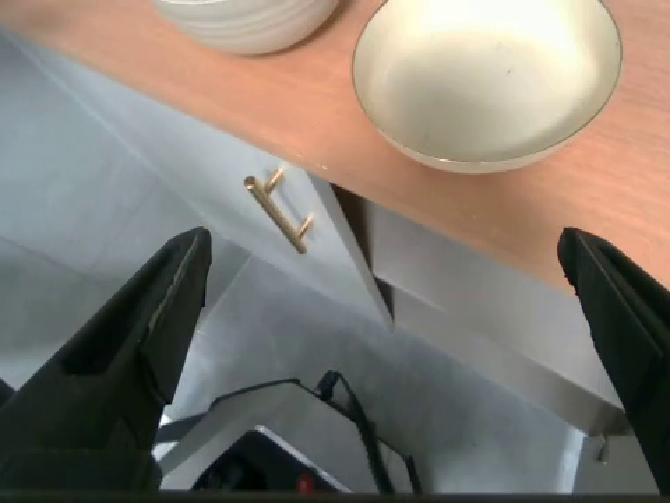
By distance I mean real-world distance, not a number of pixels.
Q: Judging from the image, how far is pixel (660, 56) from pixel (78, 32)? Round it. Don't use digits.
A: seventeen inches
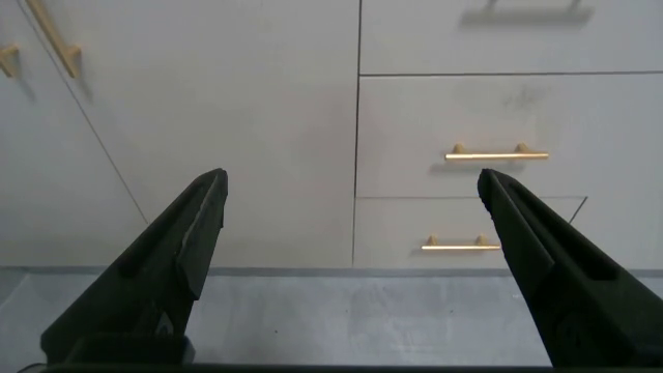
Q: Judging from the image, how far is pixel (426, 62) from pixel (344, 247)? Round it. Don't use digits.
A: thirteen inches
